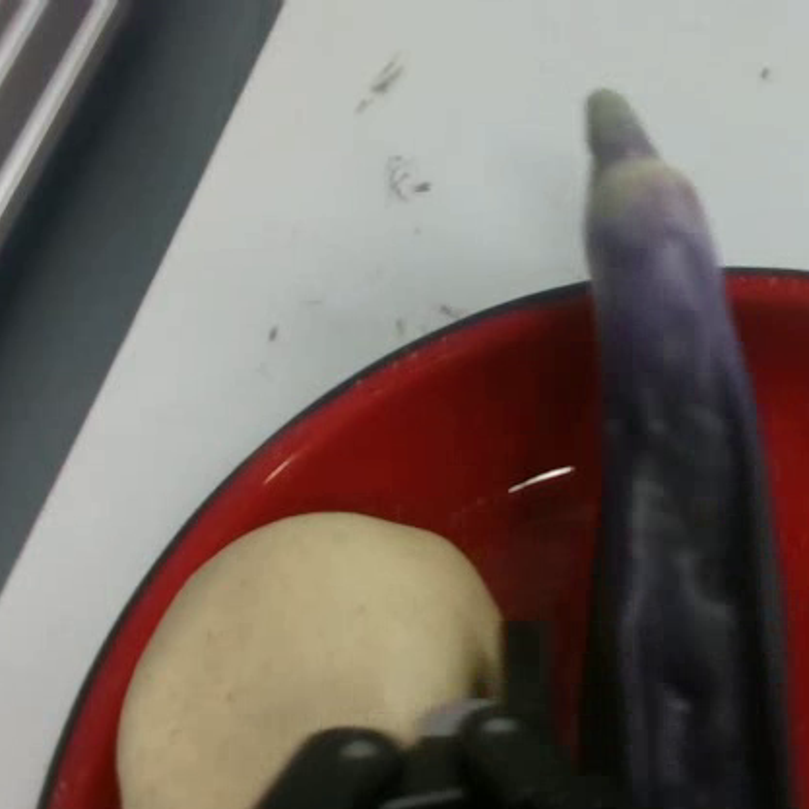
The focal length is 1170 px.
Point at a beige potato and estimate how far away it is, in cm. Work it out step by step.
Location: (307, 678)
Endpoints: (119, 785), (460, 552)
Span in pixels = sqrt((460 - 119)^2 + (785 - 552)^2) = 413 px
Physical span ≈ 6.9 cm
Depth = focal length * physical span / span in pixels = 1170 * 6.9 / 413 = 19.5 cm
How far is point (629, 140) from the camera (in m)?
0.297
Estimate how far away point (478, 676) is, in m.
0.194
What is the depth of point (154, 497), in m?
0.284
